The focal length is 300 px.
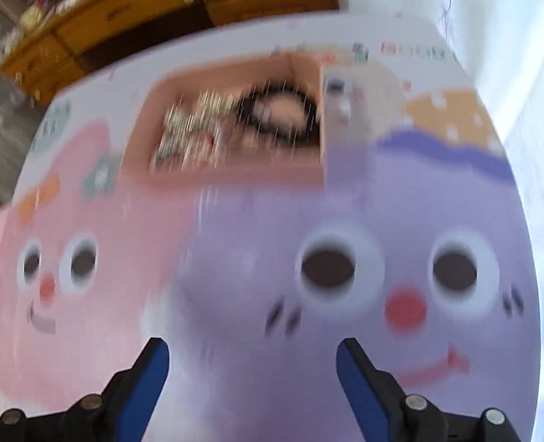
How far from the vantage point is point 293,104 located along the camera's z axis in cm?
27.5

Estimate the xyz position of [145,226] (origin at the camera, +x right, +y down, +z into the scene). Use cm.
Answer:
(-12.1, 0.3, 26.7)

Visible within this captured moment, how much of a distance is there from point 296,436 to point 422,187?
0.718ft

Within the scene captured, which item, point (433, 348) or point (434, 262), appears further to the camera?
point (434, 262)

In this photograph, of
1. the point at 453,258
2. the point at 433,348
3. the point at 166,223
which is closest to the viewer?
the point at 433,348

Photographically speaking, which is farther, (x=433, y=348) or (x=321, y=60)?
(x=321, y=60)

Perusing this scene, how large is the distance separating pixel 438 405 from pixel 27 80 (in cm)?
142.8

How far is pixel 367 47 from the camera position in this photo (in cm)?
30.3

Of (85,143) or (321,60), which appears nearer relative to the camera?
(321,60)

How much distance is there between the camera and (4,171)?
1134 millimetres

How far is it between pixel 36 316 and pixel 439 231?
43.0 centimetres

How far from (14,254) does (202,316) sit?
0.332m

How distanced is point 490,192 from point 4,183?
197.5 centimetres

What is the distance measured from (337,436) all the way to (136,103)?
42.6 centimetres

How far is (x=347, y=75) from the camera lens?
0.947 feet

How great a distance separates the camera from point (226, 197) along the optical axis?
25.7cm

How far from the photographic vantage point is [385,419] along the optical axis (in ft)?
0.201

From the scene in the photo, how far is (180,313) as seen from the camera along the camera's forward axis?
226 millimetres

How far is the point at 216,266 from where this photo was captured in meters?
0.235

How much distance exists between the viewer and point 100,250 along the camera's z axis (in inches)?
10.59

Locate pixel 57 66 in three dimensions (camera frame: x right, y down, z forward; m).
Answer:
(-0.757, -0.607, 0.775)

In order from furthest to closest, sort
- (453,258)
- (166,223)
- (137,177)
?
(166,223) → (137,177) → (453,258)

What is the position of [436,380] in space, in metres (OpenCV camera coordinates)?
(0.122, 0.109, 0.168)
